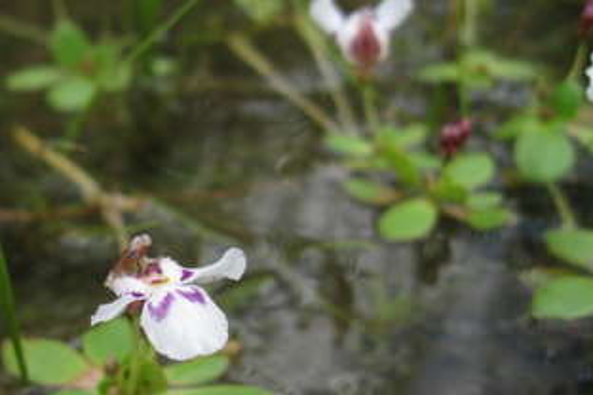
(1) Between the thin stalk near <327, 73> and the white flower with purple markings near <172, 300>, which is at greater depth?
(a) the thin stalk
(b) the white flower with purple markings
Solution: (a)
